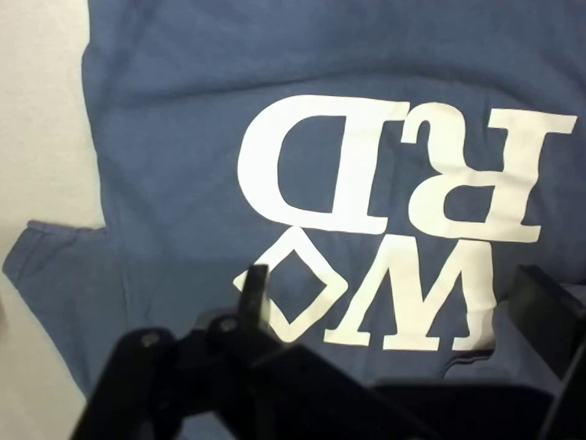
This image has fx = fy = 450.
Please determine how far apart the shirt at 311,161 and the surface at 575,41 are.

It comes to 21.0 centimeters.

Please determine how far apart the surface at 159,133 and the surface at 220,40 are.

It comes to 8.5 centimeters.

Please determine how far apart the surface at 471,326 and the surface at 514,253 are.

It comes to 7.4 centimeters.

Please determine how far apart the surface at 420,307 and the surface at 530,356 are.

It comes to 11.1 centimeters.

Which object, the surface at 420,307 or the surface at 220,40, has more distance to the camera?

The surface at 420,307 lies farther out.

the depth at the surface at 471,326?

Roughly 38.8 centimeters from the viewpoint.

